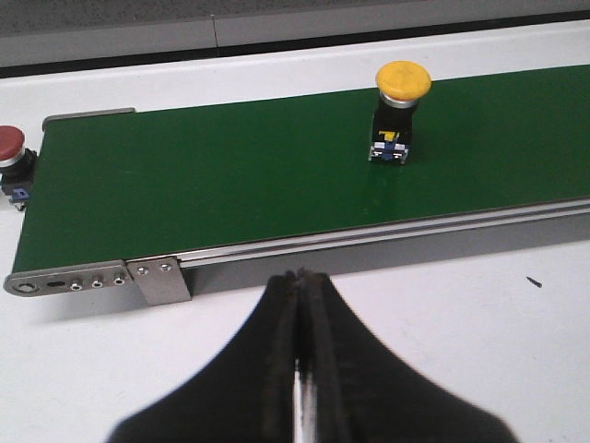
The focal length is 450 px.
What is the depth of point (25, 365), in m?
0.338
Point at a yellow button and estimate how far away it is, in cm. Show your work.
Pixel: (402, 80)
Endpoints: (376, 80), (430, 80)
Span in the image = 430 − 376 = 54 px
Real span ≈ 3.6 cm
Depth = focal length × real span ÷ span in the image = 450 × 3.6 ÷ 54 = 30.0 cm
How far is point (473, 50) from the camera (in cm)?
57.0
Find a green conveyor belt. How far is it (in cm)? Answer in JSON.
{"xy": [172, 180], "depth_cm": 35.7}
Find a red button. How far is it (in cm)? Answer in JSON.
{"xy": [11, 136], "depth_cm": 37.5}
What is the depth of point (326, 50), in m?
0.570
